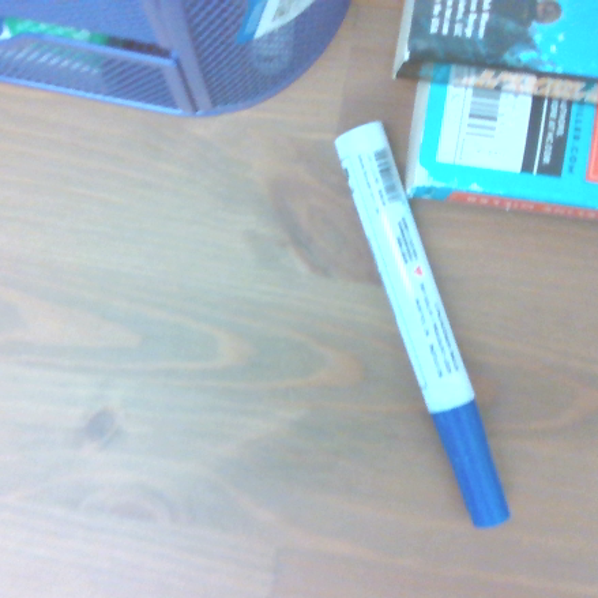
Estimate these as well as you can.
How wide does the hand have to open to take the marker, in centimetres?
about 1.6 centimeters
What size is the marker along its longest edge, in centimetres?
about 13.9 centimeters
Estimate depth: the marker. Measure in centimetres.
about 27.1 centimeters
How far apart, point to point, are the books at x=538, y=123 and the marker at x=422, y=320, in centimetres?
about 7.1 centimeters
